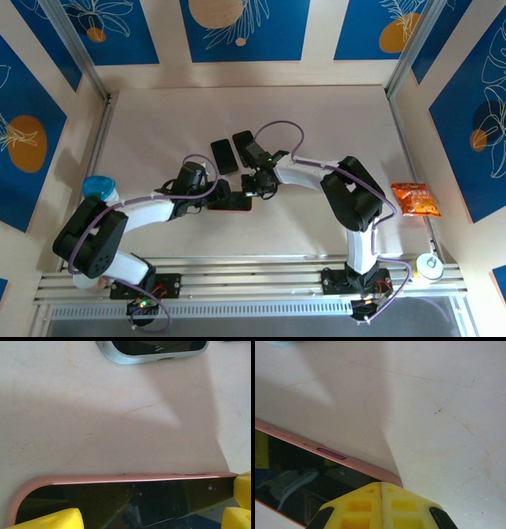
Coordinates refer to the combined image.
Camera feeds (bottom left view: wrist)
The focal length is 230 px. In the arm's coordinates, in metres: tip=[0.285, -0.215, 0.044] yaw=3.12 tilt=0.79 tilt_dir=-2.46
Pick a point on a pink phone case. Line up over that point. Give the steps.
Pink phone case: pixel (124, 479)
Spot straight below the gripper: (121, 506)
Offset right in the image ≈ 0.003 m
Offset up in the image ≈ 0.013 m
Image right, in the arm's axes = (cos(yaw), sin(yaw)) = (cos(3.12), sin(3.12)) = (-1.000, 0.022)
Image up, in the arm's axes = (-sin(yaw), cos(yaw)) = (-0.022, -1.000)
Move = offset right × image right + offset up × image up = 0.003 × (-1.000, 0.022) + 0.013 × (-0.022, -1.000) = (-0.003, -0.013) m
Target = tip + move = (0.285, -0.215) + (-0.003, -0.013) = (0.282, -0.228) m
Length of the move = √((-0.003)² + (-0.013)²) = 0.013 m
Lined up before moving (within 0.02 m)? 0.013 < 0.02, so yes
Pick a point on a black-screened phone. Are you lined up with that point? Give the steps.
Black-screened phone: pixel (153, 504)
Spot straight below the gripper: (121, 506)
Offset right in the image ≈ 0.021 m
Offset up in the image ≈ -0.004 m
Image right, in the arm's axes = (cos(yaw), sin(yaw)) = (cos(3.12), sin(3.12)) = (-1.000, 0.022)
Image up, in the arm's axes = (-sin(yaw), cos(yaw)) = (-0.022, -1.000)
Move = offset right × image right + offset up × image up = 0.021 × (-1.000, 0.022) + (-0.004) × (-0.022, -1.000) = (-0.021, 0.004) m
Target = tip + move = (0.285, -0.215) + (-0.021, 0.004) = (0.264, -0.211) m
Length of the move = √((-0.021)² + 0.004²) = 0.021 m
Lined up (within 0.02 m)? 0.021 ≥ 0.02, so no
